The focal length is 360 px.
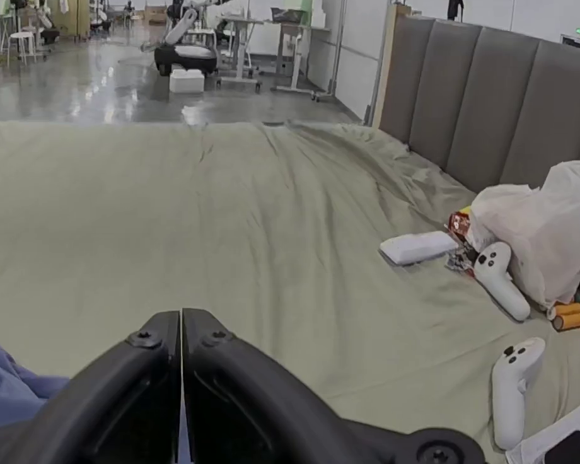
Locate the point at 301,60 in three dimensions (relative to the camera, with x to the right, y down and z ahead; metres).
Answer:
(0.215, -2.015, 3.987)

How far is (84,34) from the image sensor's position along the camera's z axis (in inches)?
197.41

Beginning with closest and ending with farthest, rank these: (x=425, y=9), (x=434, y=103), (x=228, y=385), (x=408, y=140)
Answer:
(x=228, y=385) → (x=434, y=103) → (x=408, y=140) → (x=425, y=9)

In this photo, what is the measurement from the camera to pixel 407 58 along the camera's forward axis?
0.88 metres

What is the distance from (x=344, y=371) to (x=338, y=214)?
0.973 feet

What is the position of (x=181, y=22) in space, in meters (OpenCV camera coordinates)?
(-1.101, -2.283, 3.311)

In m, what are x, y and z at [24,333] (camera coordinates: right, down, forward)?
(-0.250, 0.116, 0.281)

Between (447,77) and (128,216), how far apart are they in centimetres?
74.9

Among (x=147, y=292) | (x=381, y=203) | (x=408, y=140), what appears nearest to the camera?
(x=147, y=292)

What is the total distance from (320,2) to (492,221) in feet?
11.59

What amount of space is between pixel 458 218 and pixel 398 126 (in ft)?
1.41

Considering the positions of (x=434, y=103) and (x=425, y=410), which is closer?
(x=425, y=410)

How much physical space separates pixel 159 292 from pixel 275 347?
14.2 centimetres

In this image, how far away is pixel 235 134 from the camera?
854 mm

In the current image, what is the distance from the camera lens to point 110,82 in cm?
319.3

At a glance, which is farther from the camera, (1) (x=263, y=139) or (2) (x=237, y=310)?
(1) (x=263, y=139)

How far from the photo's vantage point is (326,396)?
0.32 m

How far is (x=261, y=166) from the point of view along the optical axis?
2.344 feet

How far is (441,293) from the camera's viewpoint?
472 mm

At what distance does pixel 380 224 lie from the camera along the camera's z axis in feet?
1.93

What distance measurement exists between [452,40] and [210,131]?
63.6cm

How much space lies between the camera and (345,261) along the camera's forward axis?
495 millimetres
